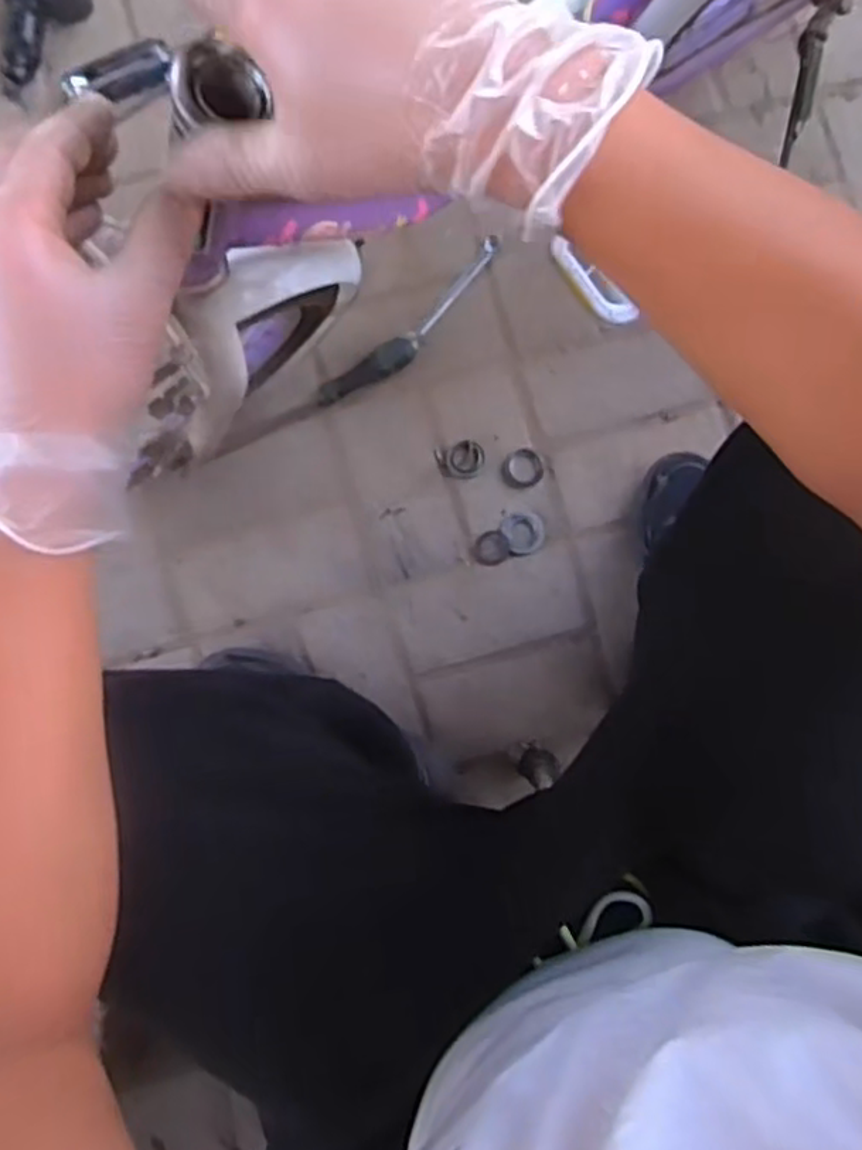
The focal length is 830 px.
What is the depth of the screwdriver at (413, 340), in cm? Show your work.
Edges: (317, 406), (498, 244)
Physical span parallel to the image plane ≈ 25.2 cm
Span in the image = sqrt((498 - 317)^2 + (406 - 244)^2) = 243 px
Distance = focal length * physical span / span in the image = 830 * 25.2 / 243 = 86.1 cm
